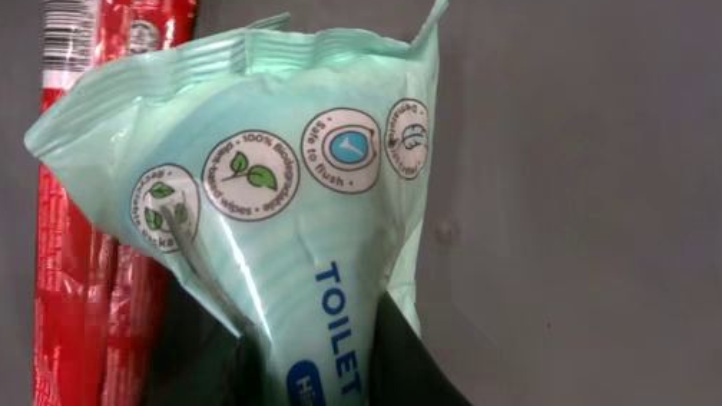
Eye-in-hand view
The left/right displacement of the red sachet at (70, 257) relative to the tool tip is six centimetres left.
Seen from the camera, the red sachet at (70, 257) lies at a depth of eleven centimetres.
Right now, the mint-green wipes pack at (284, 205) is three centimetres from the gripper tips.
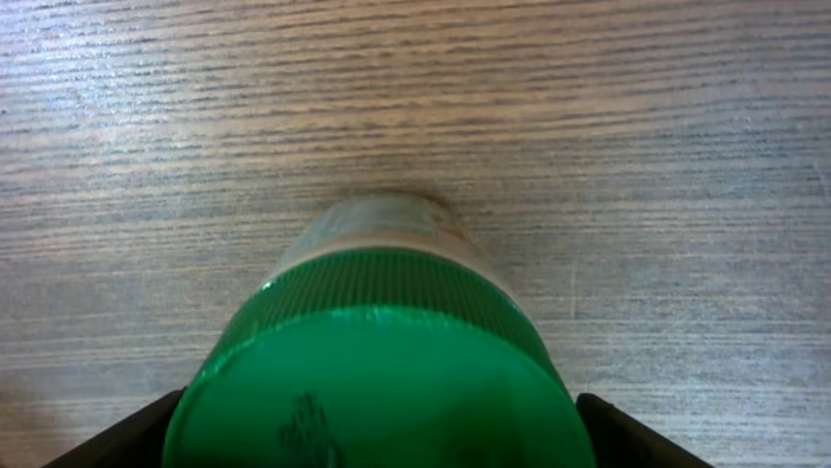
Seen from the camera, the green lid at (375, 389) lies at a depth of six centimetres.
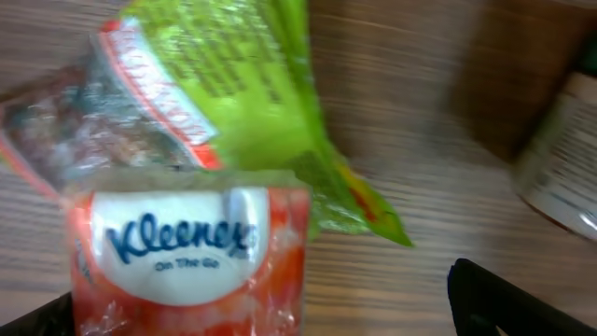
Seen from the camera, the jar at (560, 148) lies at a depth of twelve centimetres.
